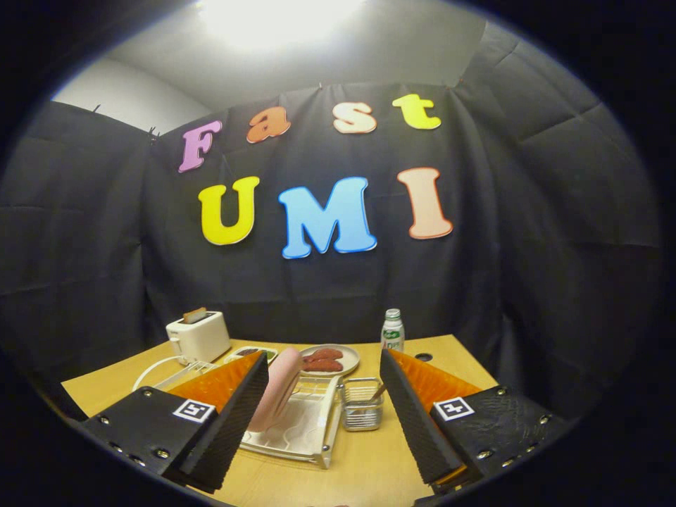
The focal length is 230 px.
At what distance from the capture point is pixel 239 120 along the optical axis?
929 millimetres

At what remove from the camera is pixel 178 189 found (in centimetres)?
92.2

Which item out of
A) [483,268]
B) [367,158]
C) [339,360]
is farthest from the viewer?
[367,158]

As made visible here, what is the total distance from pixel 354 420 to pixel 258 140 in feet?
3.937

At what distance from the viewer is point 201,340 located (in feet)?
1.990

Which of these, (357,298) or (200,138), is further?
(200,138)

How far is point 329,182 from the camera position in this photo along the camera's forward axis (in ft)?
2.807

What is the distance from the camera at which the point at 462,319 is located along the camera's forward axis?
74.7cm

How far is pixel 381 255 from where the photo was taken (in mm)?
794

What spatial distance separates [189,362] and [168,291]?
0.550 meters

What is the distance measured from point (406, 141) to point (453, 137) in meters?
0.213

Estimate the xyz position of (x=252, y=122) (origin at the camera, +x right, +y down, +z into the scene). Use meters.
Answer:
(-0.414, -0.758, 0.921)

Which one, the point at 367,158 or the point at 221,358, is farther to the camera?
the point at 367,158

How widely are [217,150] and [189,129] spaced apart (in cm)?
34.0

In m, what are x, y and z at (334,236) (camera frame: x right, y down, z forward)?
(-0.011, -0.069, 0.835)

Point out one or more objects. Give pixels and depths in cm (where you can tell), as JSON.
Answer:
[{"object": "plate", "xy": [277, 389]}, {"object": "wire basket", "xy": [360, 405]}, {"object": "white dish rack", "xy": [299, 429], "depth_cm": 31.6}]

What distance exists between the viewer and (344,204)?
83.2 cm

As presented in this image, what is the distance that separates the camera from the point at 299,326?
2.743 ft
